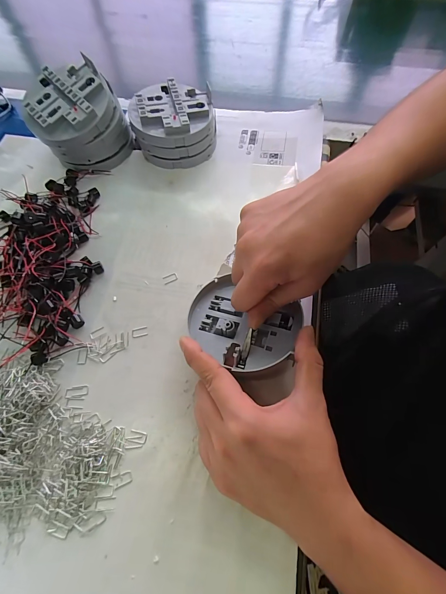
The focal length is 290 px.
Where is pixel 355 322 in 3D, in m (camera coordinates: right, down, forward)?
(0.187, 0.037, 0.403)

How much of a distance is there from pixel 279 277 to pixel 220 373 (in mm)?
86

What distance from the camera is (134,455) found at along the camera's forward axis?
0.243m

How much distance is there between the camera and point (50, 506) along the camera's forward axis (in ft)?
0.741

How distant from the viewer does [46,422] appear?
0.824 feet

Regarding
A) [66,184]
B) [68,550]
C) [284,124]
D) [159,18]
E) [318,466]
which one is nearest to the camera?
[318,466]

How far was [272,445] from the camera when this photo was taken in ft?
0.609

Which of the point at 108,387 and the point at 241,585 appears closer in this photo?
the point at 241,585

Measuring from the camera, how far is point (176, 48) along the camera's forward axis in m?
0.778

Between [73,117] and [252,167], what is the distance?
21.3 centimetres

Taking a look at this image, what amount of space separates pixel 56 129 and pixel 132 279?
191 mm

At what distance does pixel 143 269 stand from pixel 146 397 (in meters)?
0.136

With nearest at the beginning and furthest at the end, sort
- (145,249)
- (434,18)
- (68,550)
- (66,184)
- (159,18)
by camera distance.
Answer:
(68,550) < (145,249) < (66,184) < (434,18) < (159,18)

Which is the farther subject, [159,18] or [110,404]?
[159,18]

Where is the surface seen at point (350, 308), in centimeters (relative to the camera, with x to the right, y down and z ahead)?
(18.4, 1.7, 41.2)

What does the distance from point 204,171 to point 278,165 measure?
9.6 cm

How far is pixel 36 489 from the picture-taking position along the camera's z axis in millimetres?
230

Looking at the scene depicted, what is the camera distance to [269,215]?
0.226 meters

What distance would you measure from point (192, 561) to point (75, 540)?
0.091 metres

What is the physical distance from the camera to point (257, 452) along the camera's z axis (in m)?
0.186

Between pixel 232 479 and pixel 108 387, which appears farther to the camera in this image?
pixel 108 387

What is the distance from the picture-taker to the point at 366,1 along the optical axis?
1.862 feet

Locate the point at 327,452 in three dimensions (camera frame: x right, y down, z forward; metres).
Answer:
(0.071, 0.106, 0.195)
